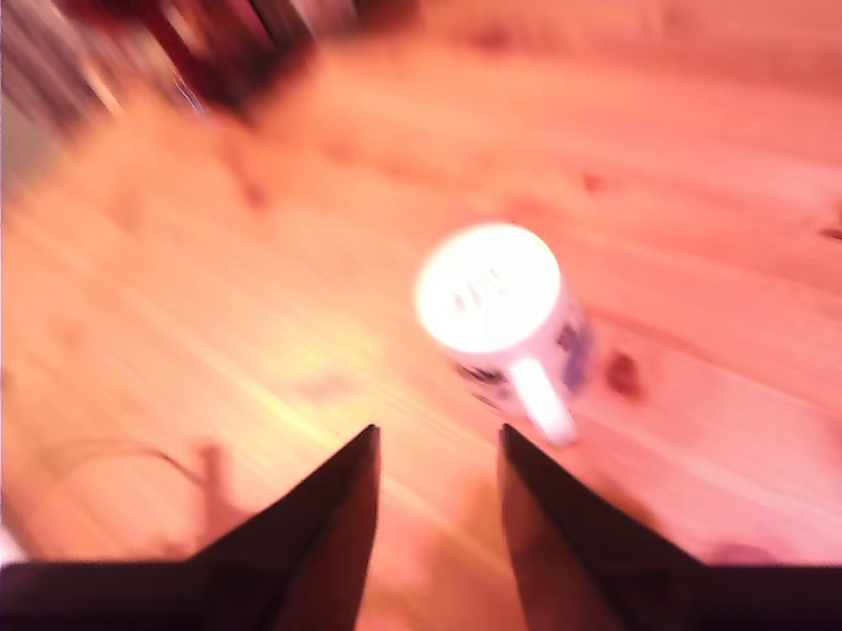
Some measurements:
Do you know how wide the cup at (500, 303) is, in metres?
Maybe 0.069 metres.
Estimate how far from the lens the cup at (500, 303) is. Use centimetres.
28.9 centimetres, roughly.
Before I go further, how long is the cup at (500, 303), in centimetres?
Best guess, 11.3 centimetres.
